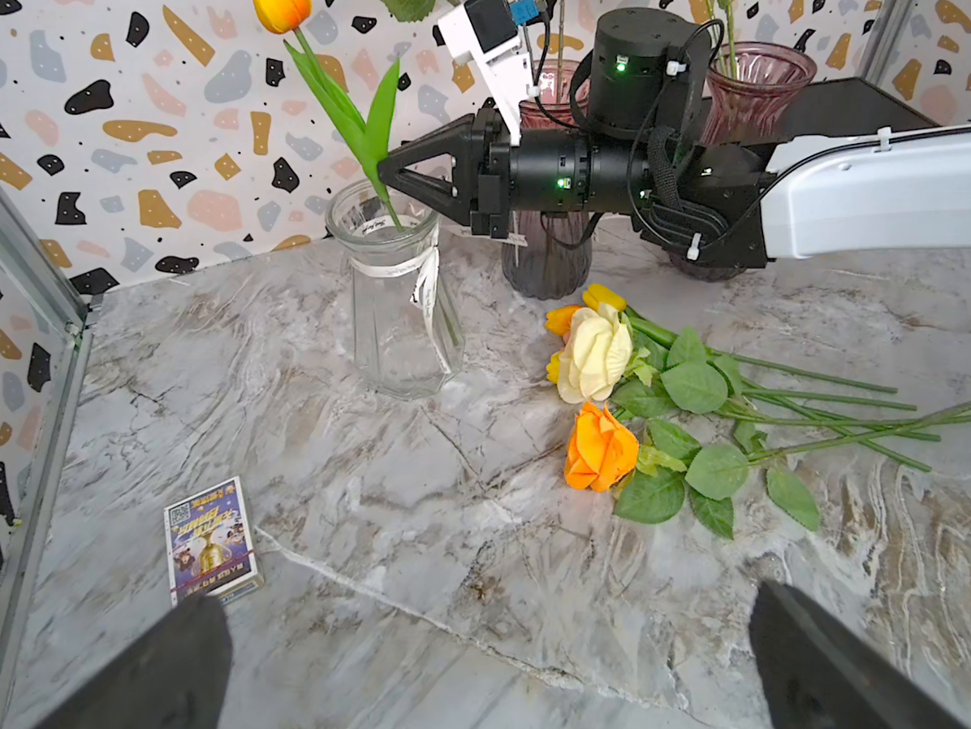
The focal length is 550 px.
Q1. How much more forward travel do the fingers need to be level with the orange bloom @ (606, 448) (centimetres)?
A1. 28.0 cm ahead.

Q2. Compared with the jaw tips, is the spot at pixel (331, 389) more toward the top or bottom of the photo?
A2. The spot at pixel (331, 389) is nearer the top of the photo than the jaw tips.

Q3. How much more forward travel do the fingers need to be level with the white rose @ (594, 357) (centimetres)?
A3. 33.3 cm ahead.

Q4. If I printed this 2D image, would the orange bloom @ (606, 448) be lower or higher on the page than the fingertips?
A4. In the 2D image, the orange bloom @ (606, 448) appears higher than the fingertips.

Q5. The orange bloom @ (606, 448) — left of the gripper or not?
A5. no

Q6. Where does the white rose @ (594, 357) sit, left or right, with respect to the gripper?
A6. I'm going with right.

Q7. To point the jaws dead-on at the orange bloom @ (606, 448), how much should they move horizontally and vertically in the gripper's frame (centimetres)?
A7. You'd move 9.2 cm right and 20.2 cm down.

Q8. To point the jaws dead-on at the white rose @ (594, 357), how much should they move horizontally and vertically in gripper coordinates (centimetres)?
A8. Move 8.8 cm right and 15.5 cm down.

